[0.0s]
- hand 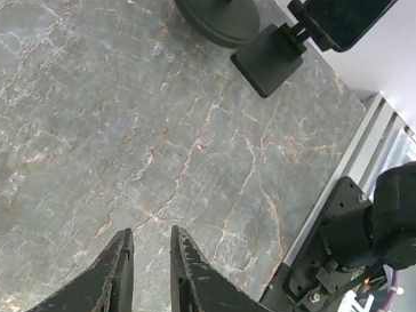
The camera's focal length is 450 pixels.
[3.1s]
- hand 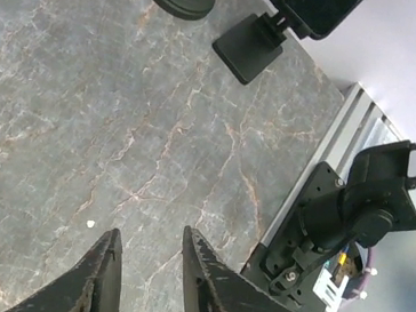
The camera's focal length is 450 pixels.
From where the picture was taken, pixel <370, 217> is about 452 millimetres away.
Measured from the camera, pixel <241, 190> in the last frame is 523 millimetres away.
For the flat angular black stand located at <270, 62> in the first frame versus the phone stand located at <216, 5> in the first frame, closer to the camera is the phone stand.
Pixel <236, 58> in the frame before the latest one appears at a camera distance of 573 millimetres.
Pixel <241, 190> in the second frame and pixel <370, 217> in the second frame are 140 millimetres apart.
